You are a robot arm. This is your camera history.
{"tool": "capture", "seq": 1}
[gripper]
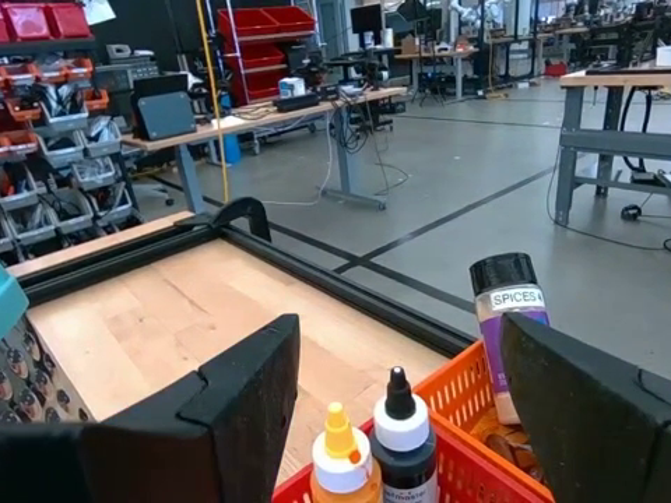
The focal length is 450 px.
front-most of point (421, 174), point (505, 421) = point (505, 421)
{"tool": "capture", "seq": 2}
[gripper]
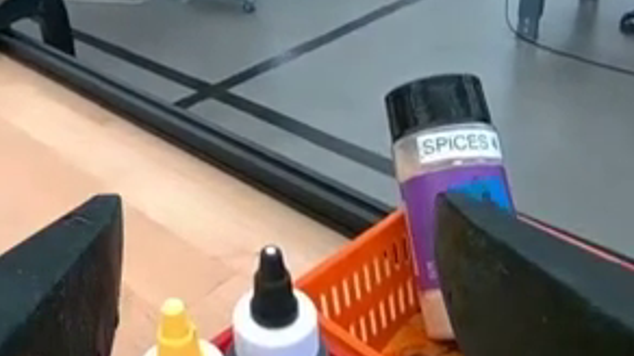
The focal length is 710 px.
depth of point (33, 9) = 0.67 m
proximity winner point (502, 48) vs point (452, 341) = point (452, 341)
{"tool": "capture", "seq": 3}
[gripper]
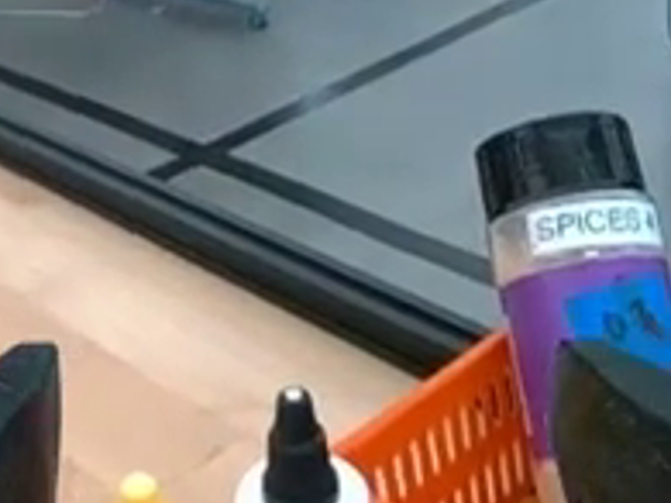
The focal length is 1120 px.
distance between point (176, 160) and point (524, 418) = 2.12 m
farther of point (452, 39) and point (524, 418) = point (452, 39)
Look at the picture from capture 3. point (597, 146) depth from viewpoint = 0.32 m
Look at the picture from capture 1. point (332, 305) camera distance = 0.50 m
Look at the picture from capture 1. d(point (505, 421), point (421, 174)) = 3.56 m
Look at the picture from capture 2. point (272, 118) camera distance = 2.22 m
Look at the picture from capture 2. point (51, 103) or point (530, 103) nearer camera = point (51, 103)
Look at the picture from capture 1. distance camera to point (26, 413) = 0.19 m
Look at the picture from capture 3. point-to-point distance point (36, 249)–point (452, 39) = 2.49 m
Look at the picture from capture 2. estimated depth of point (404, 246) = 0.34 m
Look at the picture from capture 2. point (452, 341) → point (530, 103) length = 2.09 m
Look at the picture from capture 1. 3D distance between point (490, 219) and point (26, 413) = 2.77 m
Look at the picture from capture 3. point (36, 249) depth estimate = 0.49 m
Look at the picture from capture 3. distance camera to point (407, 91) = 2.63 m
